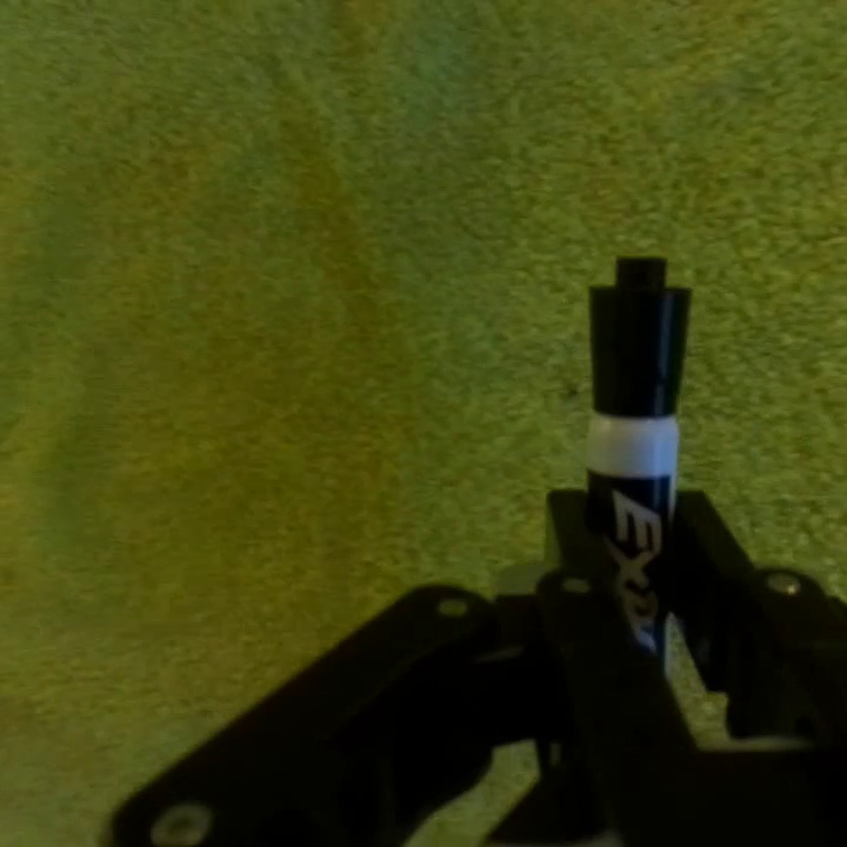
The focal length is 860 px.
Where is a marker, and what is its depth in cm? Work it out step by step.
Position in the image: (640, 309)
Endpoints: (587, 458), (676, 464)
Span in pixels = sqrt((676 - 587)^2 + (464 - 458)^2) = 89 px
True span: about 1.6 cm
Depth = focal length * true span / span in pixels = 860 * 1.6 / 89 = 15.5 cm
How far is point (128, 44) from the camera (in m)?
0.21
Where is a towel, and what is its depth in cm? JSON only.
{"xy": [180, 245], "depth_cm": 21.8}
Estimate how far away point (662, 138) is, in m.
0.19
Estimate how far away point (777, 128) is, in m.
0.18
